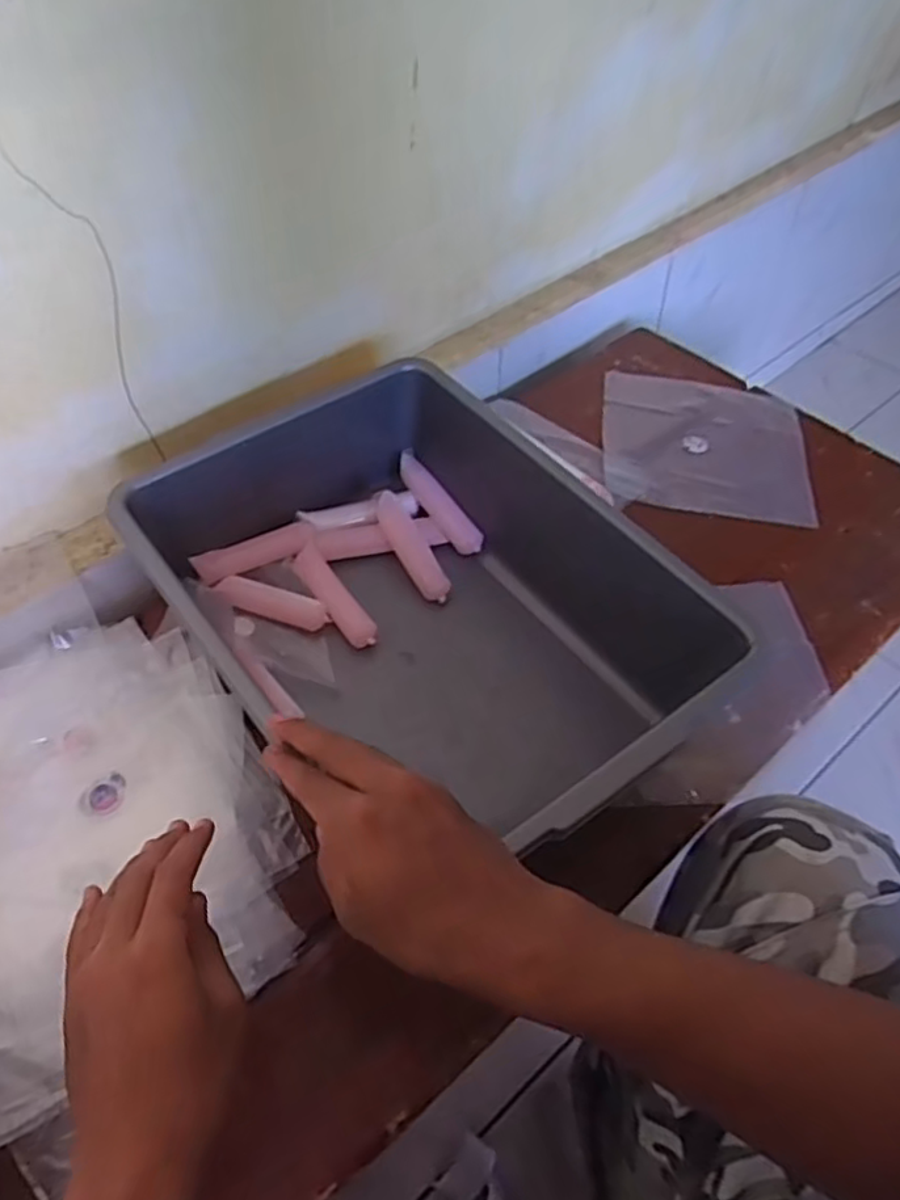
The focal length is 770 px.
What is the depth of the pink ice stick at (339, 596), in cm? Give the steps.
Edge pixels: (299, 550), (372, 646)
True size ≈ 10.1 cm
Apparent size = √((372 − 299)² + (646 − 550)²) = 121 px
Depth = focal length × true size ÷ apparent size = 770 × 10.1 ÷ 121 = 64.3 cm
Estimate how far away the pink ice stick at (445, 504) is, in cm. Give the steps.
Edge pixels: (401, 455), (479, 552)
True size ≈ 11.3 cm
Apparent size = √((479 − 401)² + (552 − 455)²) = 124 px
Depth = focal length × true size ÷ apparent size = 770 × 11.3 ÷ 124 = 70.2 cm
